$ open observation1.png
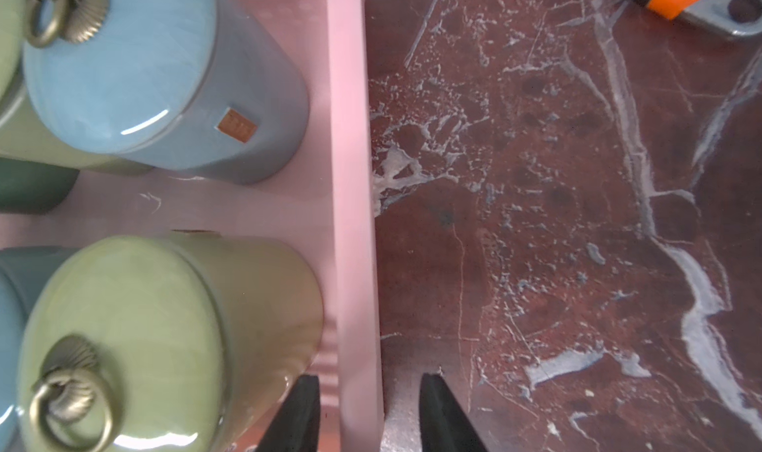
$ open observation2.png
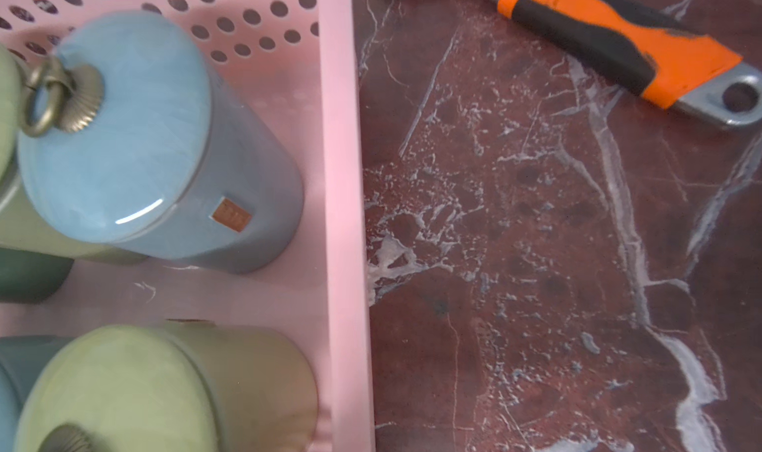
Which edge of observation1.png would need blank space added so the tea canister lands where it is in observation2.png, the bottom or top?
top
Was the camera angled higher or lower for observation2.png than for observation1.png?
higher
